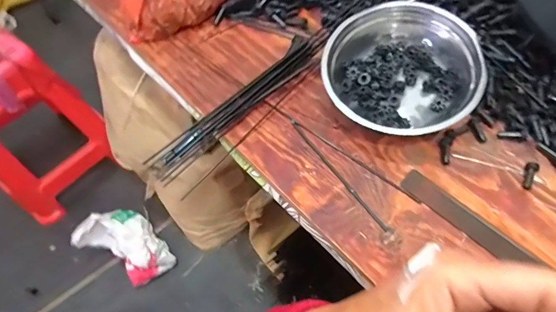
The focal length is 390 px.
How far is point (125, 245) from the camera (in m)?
1.159
